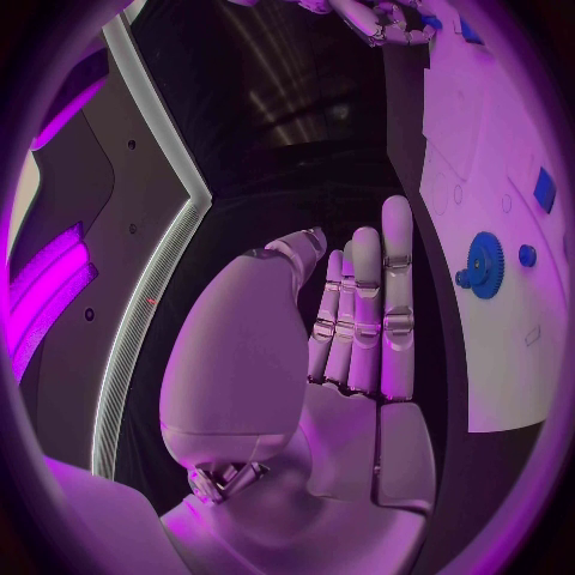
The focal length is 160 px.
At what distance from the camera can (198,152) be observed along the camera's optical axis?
1.450 meters

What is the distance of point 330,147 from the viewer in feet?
3.451

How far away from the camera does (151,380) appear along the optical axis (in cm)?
90.6

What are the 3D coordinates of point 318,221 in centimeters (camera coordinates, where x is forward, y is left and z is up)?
(93.6, -17.3, 32.4)

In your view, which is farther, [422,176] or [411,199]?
[411,199]

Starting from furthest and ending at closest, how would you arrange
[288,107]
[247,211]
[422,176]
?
1. [247,211]
2. [288,107]
3. [422,176]

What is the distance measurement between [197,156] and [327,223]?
1716mm

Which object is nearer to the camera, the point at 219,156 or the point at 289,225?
the point at 289,225

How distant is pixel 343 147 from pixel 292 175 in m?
0.445

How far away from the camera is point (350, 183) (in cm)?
94.9

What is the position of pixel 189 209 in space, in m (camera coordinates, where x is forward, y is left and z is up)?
(1.507, 1.087, 0.695)

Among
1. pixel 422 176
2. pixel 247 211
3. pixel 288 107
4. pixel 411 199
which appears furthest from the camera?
pixel 247 211

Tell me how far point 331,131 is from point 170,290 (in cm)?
169.6

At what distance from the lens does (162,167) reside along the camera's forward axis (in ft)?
3.953

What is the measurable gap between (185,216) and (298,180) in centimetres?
122.1

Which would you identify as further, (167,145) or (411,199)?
(167,145)

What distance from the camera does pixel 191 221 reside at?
59.71 inches

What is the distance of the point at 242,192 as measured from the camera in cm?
148.0

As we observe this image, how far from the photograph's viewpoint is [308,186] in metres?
1.095

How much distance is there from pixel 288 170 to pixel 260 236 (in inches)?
24.12

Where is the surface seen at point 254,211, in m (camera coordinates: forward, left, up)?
(1.252, 0.282, 0.502)

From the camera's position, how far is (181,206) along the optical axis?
1452 mm

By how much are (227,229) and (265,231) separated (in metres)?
0.442
